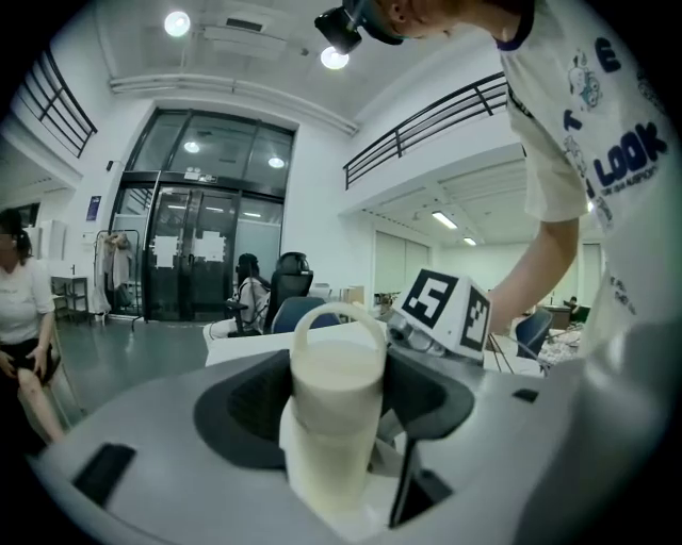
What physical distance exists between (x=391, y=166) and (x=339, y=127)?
2.37 m

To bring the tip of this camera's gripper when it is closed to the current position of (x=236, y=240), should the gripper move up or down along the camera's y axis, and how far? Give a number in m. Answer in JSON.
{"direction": "up", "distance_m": 0.642}

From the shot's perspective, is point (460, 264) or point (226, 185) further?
point (460, 264)

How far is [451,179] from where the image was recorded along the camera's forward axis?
2.08m

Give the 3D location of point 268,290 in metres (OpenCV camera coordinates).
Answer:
(-0.583, 0.151, 1.260)

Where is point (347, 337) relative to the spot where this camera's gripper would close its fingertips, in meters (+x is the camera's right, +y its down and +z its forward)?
(0.025, 0.179, 0.428)

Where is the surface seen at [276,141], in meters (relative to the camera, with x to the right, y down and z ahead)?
(-1.423, -3.021, 2.945)

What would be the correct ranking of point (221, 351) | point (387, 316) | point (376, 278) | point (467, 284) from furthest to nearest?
point (376, 278), point (387, 316), point (221, 351), point (467, 284)

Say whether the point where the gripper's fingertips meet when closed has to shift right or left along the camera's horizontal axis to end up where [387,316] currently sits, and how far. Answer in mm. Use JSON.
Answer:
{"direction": "right", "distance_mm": 396}

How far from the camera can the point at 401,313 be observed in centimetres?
16.8

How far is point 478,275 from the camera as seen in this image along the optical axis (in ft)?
13.99

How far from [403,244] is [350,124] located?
3694mm

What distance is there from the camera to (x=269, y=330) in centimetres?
108.6

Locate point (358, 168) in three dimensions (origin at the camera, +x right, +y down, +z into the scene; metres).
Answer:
(0.455, -2.343, 3.247)

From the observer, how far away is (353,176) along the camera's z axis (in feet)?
11.16

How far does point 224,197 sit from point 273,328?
292.5 centimetres

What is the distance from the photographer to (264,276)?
114.93 inches

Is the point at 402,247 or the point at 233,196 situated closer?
the point at 233,196

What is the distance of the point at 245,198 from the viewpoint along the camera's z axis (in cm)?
269.6

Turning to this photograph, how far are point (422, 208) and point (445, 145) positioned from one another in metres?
1.90

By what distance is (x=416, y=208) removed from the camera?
334.4 cm

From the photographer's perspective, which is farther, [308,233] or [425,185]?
[308,233]

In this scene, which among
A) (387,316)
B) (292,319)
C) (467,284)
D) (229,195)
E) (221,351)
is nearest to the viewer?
(467,284)

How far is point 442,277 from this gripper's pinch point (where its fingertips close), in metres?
0.11

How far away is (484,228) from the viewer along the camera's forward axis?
3.59 metres

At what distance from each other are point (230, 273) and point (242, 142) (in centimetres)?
279.5

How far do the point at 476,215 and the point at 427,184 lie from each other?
2.20 m
